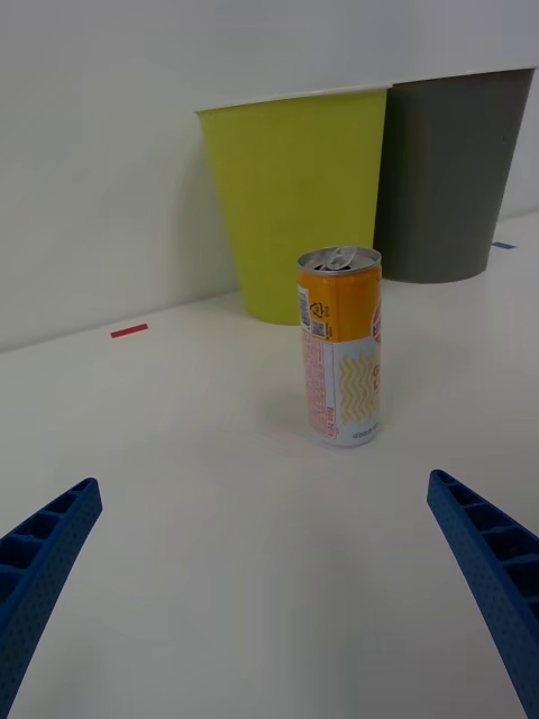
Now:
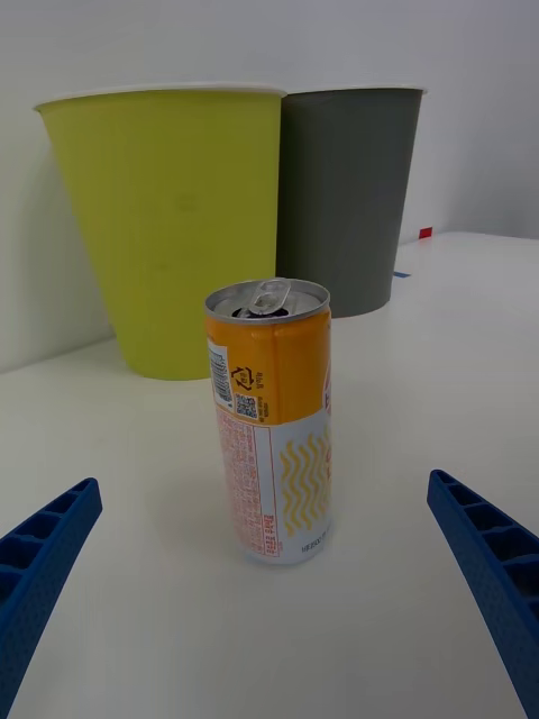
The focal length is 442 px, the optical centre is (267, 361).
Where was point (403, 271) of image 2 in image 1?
[509, 242]
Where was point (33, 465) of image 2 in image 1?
[179, 372]
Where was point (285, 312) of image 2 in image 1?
[348, 268]
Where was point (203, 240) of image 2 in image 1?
[312, 214]
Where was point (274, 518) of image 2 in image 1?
[334, 409]
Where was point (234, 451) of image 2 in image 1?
[310, 360]
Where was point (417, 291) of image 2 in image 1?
[517, 263]
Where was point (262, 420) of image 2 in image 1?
[327, 339]
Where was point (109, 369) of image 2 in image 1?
[234, 313]
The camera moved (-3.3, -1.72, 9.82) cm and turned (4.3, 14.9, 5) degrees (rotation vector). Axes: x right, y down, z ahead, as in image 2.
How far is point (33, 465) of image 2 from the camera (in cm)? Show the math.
In image 1: (179, 372)
Lens distortion: small
Without the rotation = (179, 372) rotated by (-4.3, -14.9, -5) degrees = (52, 422)
Shift in y = 422 − 465 = -43 px
Pixels from centre = 422 − 361 = 61 px
Depth = (focal length × move down − pixels from centre × move ahead) ÷ shift = (442 × (-1.72) − 61 × 9.82) ÷ (-43) = (-760.24 − 599.02) ÷ (-43) = -1359.26 ÷ (-43) = 31.6 cm
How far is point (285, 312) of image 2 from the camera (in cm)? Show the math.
In image 1: (348, 268)
Lens distortion: small
Without the rotation = (348, 268) rotated by (-4.3, -14.9, -5) degrees = (225, 302)
Shift in x = 225 − 285 = -60 px
Pixels from centre = 225 − 267 = -42 px
Depth = (focal length × move right − pixels from centre × move ahead) ÷ shift = (442 × (-3.3) − (-42) × 9.82) ÷ (-60) = (-1458.6 − (-412.44)) ÷ (-60) = -1046.16 ÷ (-60) = 17.4 cm
